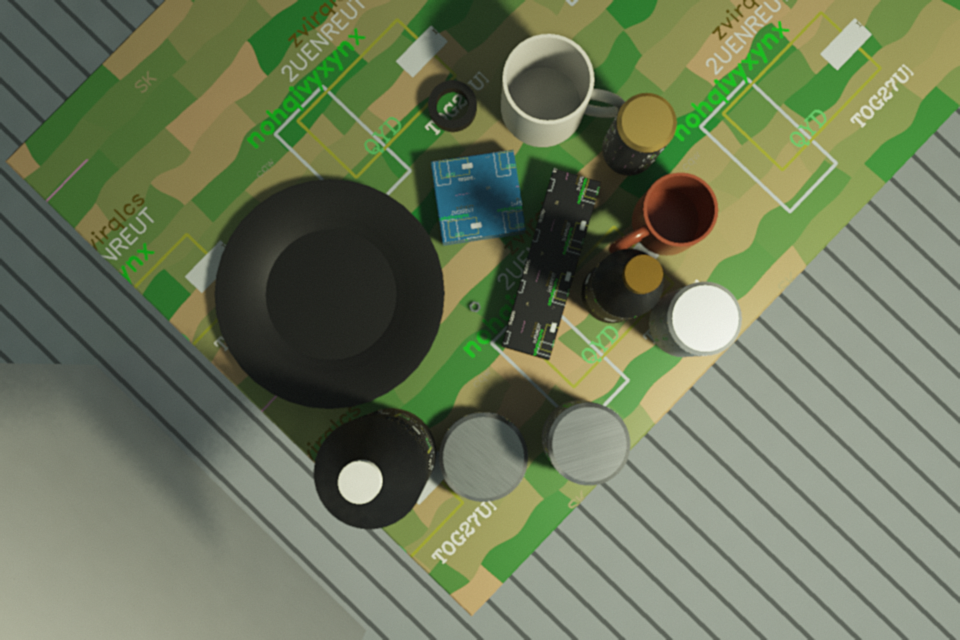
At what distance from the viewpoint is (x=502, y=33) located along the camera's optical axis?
1179 mm

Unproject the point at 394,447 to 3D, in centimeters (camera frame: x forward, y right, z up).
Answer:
(90.4, -6.5, -9.7)

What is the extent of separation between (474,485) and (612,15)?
0.484 metres

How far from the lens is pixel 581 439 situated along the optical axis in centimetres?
105.2

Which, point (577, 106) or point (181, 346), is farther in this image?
point (181, 346)

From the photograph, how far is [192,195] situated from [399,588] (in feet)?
3.543

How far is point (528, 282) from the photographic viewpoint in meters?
1.130

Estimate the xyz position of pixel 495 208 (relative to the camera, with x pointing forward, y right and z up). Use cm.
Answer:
(114.0, 1.5, 10.7)

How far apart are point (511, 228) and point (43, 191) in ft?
1.528

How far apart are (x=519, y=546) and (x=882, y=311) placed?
1.169 m

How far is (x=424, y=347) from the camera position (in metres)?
1.152

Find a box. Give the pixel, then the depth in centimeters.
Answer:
(551, 264), 113.1 centimeters

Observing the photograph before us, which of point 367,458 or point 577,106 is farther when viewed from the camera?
point 577,106

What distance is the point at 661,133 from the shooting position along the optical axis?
104.0 centimetres

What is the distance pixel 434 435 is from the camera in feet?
3.811

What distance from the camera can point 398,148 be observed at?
1174mm

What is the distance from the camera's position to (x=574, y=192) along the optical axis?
3.719ft

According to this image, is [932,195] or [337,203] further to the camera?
[932,195]
